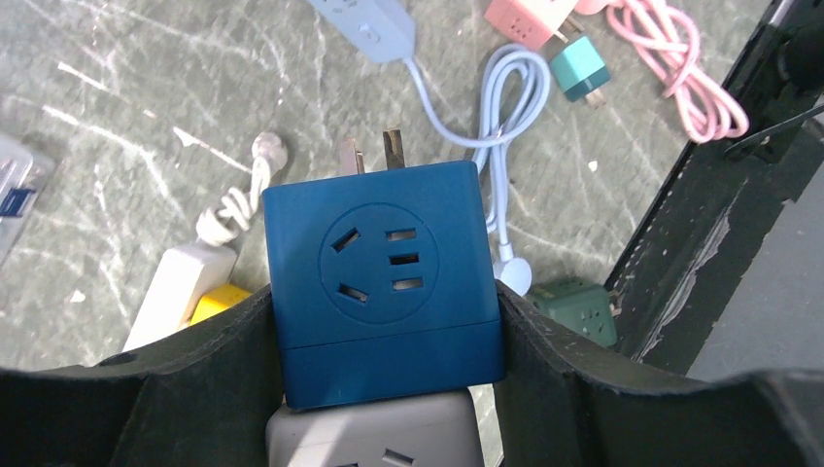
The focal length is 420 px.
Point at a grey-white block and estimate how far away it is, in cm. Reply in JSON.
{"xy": [379, 432], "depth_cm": 10.3}
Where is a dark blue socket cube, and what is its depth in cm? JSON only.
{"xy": [379, 254], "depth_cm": 10.8}
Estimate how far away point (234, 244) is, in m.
0.390
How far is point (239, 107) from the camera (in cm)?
38.2
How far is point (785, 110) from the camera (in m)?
0.407
